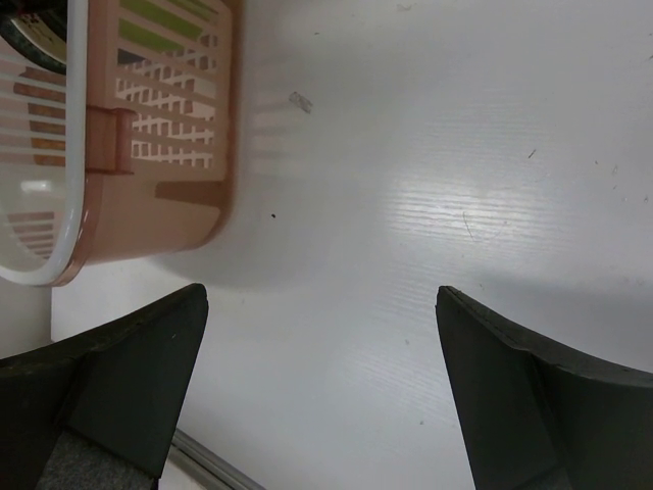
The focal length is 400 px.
Input: nearer the camera? pixel <401, 306> or pixel <488, 419>
Output: pixel <488, 419>
Input: nearer the camera? pixel <164, 189> or pixel <70, 115>
Output: pixel <70, 115>
Input: nearer the camera? pixel <234, 250> or pixel <142, 43>
Output: pixel <142, 43>
Input: Please report the distance between the lens and pixel <198, 420>. Use centimetres. No need to be exact. Digits only.
Output: 47
Input: Distance of pixel <164, 189> relative to pixel <70, 115> (centimetres)? No need to be exact. Digits only.
Output: 9
